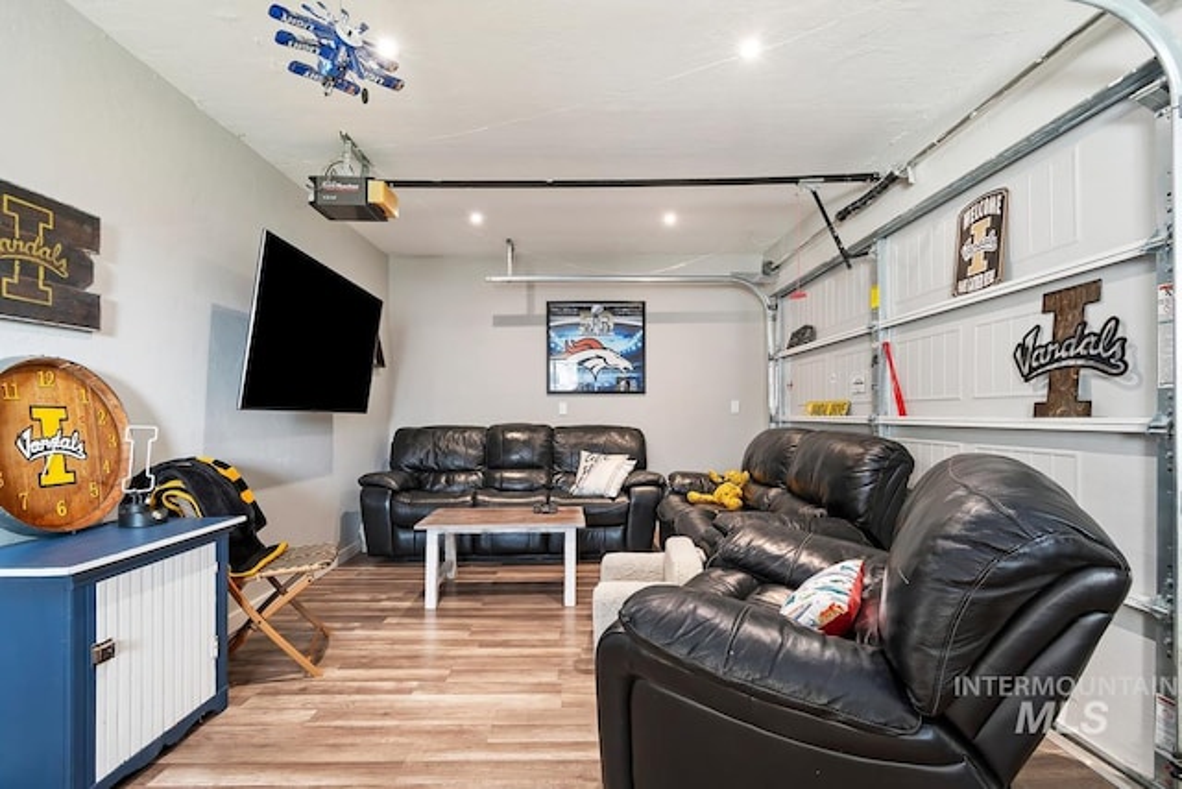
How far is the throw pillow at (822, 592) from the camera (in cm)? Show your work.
Endpoints: (781, 604), (862, 604)
True size ≈ 20.6 cm
Apparent size = 862 − 781 = 81 px
Focal length ≈ 550 px
Distance from the camera = focal length × true size ÷ apparent size = 550 × 20.6 ÷ 81 = 139.9 cm
